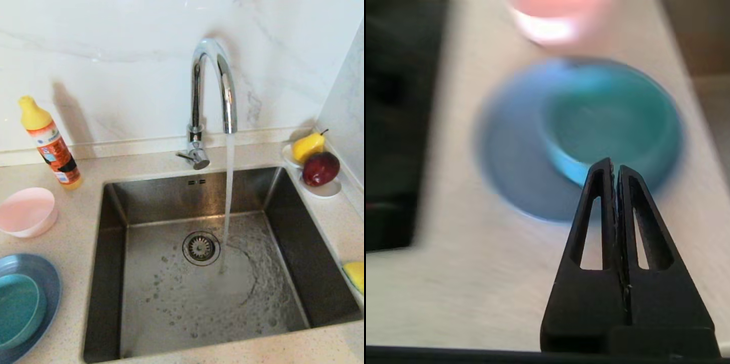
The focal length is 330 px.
**Question:** I need the actual distance from the spot at (720, 185) to the wide grey-blue round plate at pixel (510, 166), not the on-screen one. (Unit: metres)
**Answer:** Approximately 0.199 metres

**Question:** I need the actual distance from the spot at (372, 38) to the spot at (400, 327), not the on-screen one. (Unit: metres)
**Answer:** Approximately 0.374 metres

**Question:** I need the actual distance from the spot at (437, 280) to the spot at (714, 38), not the on-screen one. (Unit: metres)
**Answer:** Approximately 0.618 metres

**Question:** I need the actual distance from the spot at (512, 154) to the spot at (387, 315), not the on-screen one. (Unit: metres)
**Answer:** Approximately 0.166 metres

**Question:** the depth at the wide grey-blue round plate at pixel (510, 166) (metres)?
**Answer:** Approximately 0.311 metres

**Question:** Estimate the camera's range to the spot at (400, 327). (Unit: metres)
**Answer:** Approximately 0.255 metres

